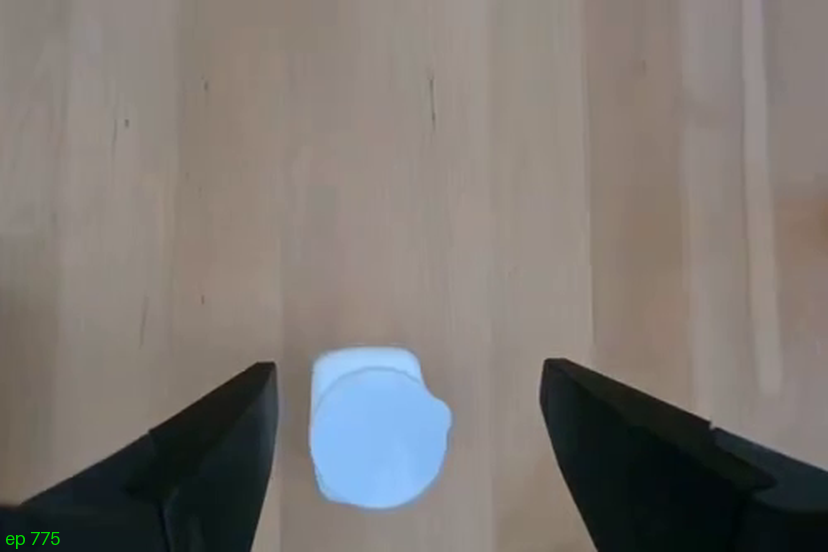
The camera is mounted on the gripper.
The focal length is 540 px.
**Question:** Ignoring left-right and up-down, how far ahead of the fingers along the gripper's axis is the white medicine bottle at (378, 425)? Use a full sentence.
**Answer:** Looking down the gripper's axis, the fingertips are behind the white medicine bottle at (378, 425) by 3.4 cm.

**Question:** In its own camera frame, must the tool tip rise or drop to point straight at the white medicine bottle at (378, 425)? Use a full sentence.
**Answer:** To face the white medicine bottle at (378, 425) head-on, the arm should shift in its camera frame down.

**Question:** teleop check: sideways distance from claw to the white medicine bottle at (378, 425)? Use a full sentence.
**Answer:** Relative to the jaws, the side-to-side position of the white medicine bottle at (378, 425) is 0.7 cm to the left.

